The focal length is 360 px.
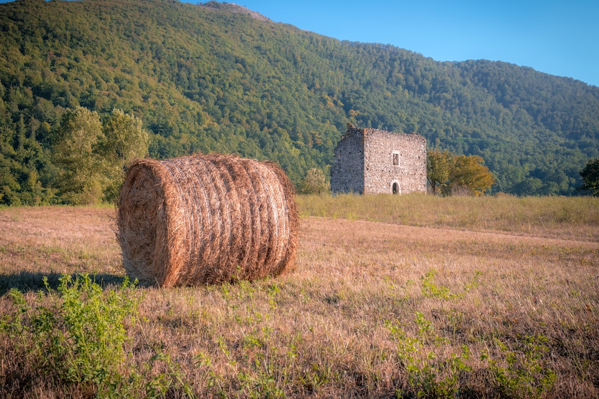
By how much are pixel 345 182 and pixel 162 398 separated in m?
26.8

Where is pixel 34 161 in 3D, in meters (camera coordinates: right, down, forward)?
(-29.27, -4.17, 39.24)

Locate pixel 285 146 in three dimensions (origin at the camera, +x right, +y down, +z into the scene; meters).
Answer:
(-2.42, -9.00, 61.47)

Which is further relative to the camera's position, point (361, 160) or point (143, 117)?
point (143, 117)

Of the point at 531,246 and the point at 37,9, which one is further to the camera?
the point at 37,9

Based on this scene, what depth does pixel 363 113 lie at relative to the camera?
78.0 metres

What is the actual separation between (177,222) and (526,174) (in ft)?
208

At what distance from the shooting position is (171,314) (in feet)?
12.4

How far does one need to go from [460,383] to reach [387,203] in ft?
61.6

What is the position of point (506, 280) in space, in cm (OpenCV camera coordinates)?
(307, 120, 549)

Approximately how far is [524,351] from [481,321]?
0.65 m

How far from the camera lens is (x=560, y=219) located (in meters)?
15.8

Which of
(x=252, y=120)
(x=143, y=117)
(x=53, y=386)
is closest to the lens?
(x=53, y=386)

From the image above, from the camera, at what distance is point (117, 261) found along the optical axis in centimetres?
672

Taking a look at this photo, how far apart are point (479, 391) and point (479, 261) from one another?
531 centimetres

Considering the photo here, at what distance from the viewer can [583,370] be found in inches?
104

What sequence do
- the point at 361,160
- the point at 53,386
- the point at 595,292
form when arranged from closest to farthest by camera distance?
the point at 53,386
the point at 595,292
the point at 361,160

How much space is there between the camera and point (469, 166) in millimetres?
43511

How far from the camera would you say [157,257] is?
5.09 meters

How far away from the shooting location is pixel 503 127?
80.4m

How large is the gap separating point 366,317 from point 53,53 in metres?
75.7

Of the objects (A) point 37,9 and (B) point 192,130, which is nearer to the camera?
(B) point 192,130

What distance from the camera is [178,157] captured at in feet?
19.5
